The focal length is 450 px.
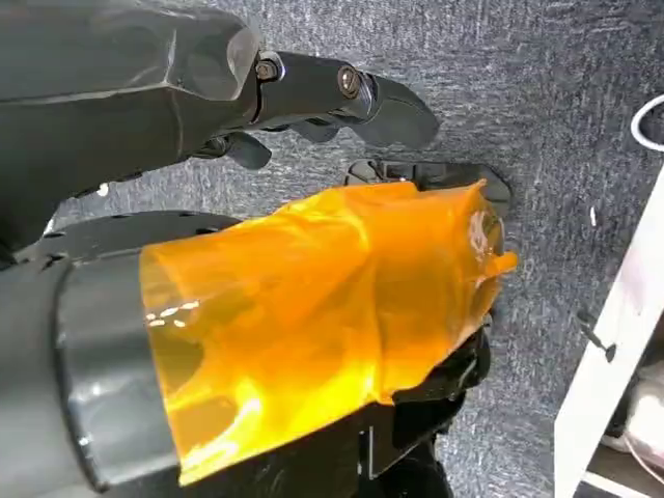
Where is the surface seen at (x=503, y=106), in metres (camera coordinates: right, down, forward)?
(0.190, -0.158, 0.505)

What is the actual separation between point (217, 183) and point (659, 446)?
2.141ft

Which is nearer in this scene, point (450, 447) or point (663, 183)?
point (663, 183)

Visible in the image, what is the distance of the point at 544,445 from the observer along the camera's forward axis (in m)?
0.60

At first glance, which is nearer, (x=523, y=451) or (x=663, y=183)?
(x=663, y=183)

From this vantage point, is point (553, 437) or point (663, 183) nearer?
point (663, 183)

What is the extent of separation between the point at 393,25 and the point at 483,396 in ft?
1.62

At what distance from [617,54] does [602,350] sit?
288 mm

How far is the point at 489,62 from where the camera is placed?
0.50m

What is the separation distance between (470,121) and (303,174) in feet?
0.79

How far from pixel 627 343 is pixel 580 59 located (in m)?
0.28

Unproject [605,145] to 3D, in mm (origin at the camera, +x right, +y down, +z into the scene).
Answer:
(281, -106, 472)

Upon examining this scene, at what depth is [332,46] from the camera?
0.57 meters

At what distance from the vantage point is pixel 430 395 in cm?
21.1

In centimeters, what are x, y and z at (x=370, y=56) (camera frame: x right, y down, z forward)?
(4.7, -23.7, 55.6)

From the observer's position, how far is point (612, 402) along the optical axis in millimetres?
425

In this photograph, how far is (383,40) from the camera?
543 mm

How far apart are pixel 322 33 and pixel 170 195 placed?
1.264 ft

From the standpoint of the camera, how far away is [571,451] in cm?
48.4

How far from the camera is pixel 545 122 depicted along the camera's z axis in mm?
491

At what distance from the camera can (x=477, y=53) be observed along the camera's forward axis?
0.50m
